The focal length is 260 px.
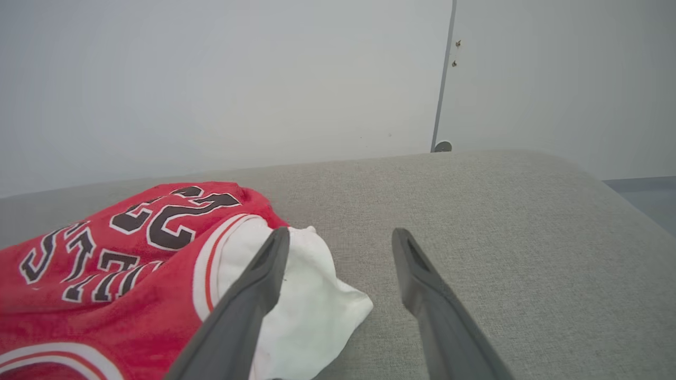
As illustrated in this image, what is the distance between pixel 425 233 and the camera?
0.267 metres

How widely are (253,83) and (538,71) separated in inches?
23.58

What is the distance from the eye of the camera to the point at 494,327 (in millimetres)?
190

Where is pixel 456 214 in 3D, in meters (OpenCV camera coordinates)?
(0.133, 0.028, 0.288)

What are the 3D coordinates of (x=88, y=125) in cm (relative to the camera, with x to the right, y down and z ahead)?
(-52.5, -13.6, 53.5)

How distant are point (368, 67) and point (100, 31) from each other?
1.577 feet

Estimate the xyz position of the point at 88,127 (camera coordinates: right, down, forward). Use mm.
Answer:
(-527, -131, 538)

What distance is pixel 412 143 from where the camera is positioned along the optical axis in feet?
2.007

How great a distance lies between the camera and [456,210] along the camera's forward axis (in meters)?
0.294

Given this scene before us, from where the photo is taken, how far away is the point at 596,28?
19.25 inches

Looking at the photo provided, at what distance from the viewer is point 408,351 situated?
0.592 feet

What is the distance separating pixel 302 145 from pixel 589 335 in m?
0.537

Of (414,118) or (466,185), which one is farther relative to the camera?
(414,118)

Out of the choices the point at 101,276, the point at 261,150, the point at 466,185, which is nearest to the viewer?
the point at 101,276

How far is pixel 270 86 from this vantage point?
519 millimetres

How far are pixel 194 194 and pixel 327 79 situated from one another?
1.216 feet

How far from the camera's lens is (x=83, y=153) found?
1.878 feet

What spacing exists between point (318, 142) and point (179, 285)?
46.7 centimetres

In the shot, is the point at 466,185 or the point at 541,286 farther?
the point at 466,185

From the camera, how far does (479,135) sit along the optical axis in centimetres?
62.8

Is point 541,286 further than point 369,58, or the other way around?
point 369,58

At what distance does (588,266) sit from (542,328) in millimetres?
90

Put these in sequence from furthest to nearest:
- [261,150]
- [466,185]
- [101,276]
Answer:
1. [261,150]
2. [466,185]
3. [101,276]
